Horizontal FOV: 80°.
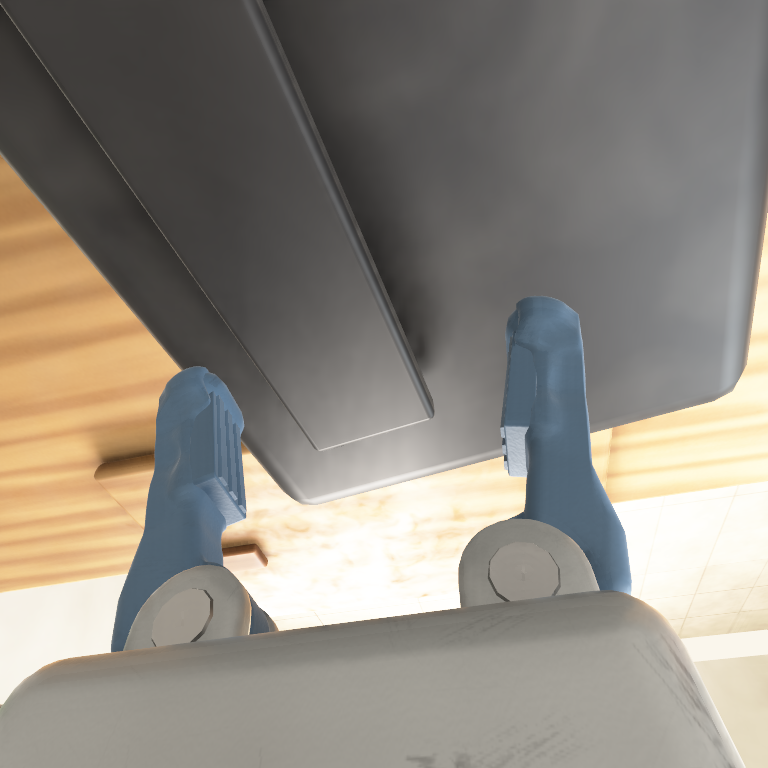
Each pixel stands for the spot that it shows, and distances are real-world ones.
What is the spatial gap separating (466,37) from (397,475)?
164mm

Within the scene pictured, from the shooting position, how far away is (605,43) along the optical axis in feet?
0.373

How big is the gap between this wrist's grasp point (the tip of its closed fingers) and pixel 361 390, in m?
0.038

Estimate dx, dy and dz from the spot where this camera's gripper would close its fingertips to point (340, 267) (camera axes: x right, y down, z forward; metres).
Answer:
(-0.007, -0.028, 0.009)

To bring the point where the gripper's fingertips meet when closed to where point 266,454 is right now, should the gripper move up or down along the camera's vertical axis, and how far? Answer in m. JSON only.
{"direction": "down", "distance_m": 0.037}

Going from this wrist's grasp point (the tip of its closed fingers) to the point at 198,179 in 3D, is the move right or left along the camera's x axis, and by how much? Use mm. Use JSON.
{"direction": "left", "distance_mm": 42}

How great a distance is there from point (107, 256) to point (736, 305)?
0.214 meters

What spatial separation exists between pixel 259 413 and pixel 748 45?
7.37 inches

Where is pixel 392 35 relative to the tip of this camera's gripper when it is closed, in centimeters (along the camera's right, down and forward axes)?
(0.7, -8.0, -1.1)

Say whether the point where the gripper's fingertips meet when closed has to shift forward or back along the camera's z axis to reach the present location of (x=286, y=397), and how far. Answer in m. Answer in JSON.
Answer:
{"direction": "forward", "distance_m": 0.039}

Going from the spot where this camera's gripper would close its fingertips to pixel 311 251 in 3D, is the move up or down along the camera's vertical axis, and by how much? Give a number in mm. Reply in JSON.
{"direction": "up", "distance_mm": 32}

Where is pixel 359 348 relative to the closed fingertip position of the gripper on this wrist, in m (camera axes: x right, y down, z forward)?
(-0.003, -0.006, 0.026)

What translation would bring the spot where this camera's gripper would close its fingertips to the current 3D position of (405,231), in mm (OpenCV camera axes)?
(12, -42, 20)

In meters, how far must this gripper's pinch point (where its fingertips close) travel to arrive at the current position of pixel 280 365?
0.042

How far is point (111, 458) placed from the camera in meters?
0.481

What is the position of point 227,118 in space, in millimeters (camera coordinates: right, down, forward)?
(-37, -62, 108)

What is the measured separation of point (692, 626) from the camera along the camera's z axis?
2812 mm

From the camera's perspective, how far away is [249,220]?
12.3 centimetres

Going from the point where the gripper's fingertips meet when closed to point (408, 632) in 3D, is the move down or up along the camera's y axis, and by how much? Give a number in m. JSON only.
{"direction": "down", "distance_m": 0.030}

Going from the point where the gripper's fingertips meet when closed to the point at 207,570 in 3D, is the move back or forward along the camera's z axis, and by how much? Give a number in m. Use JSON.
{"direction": "back", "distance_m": 0.049}
